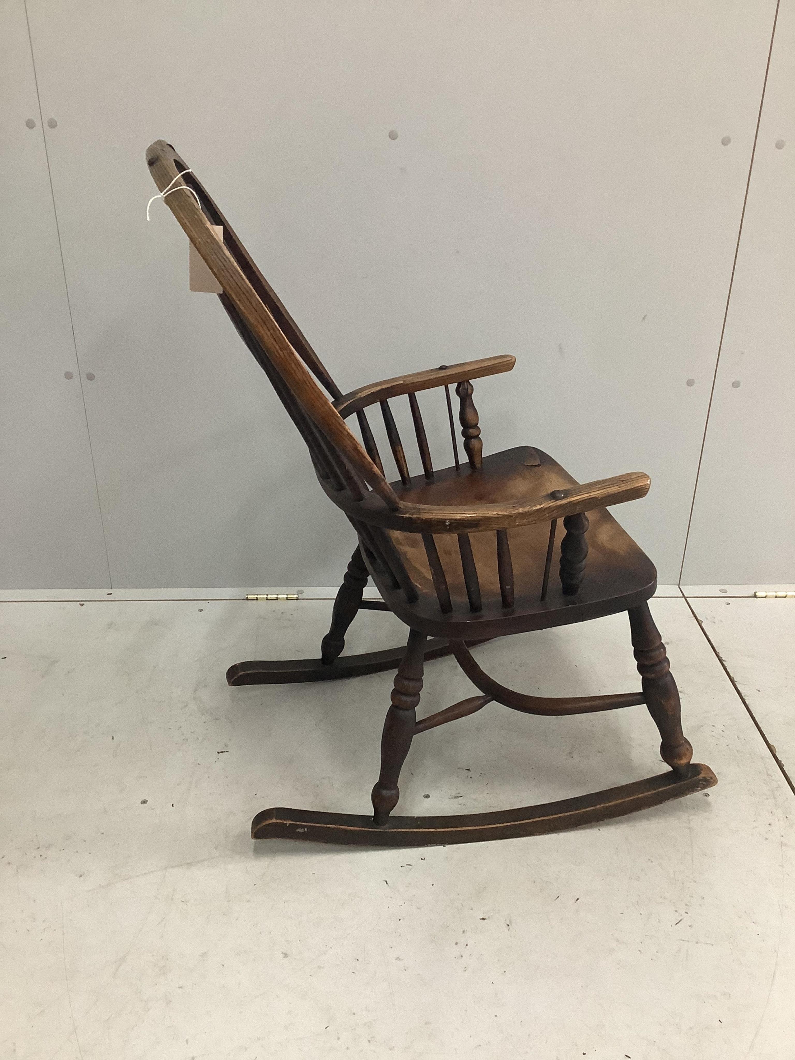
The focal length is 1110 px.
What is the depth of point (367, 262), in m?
2.087
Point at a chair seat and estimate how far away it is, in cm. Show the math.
Position in the image: (528, 554)
Edge pixels: (394, 544), (653, 567)
Size in pixels = √((653 - 394)² + (567 - 544)²) = 260 px
Physical size ≈ 40.4 cm
Distance from the camera = focal length · physical size / size in pixels = 1110 · 40.4 / 260 = 172.5 cm
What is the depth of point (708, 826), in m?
1.790
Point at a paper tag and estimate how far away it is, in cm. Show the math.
Position in the image: (201, 269)
Edge pixels: (200, 291), (210, 225)
Size in pixels = √((210 - 200)² + (291 - 225)²) = 67 px
Physical size ≈ 8.7 cm
Distance from the camera = focal length · physical size / size in pixels = 1110 · 8.7 / 67 = 144.1 cm
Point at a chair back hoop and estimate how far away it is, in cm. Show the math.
Position in the image: (270, 334)
Edge pixels: (153, 143), (388, 506)
Size in pixels = √((388 - 153)² + (506 - 143)²) = 432 px
Physical size ≈ 55.2 cm
Distance from the camera = focal length · physical size / size in pixels = 1110 · 55.2 / 432 = 141.8 cm
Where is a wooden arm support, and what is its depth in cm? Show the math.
Position in the image: (506, 511)
Edge pixels: (357, 517), (648, 490)
Size in pixels = √((648 - 357)² + (517 - 490)²) = 292 px
Physical size ≈ 39.9 cm
Distance from the camera = focal length · physical size / size in pixels = 1110 · 39.9 / 292 = 151.7 cm
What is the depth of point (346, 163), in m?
2.001
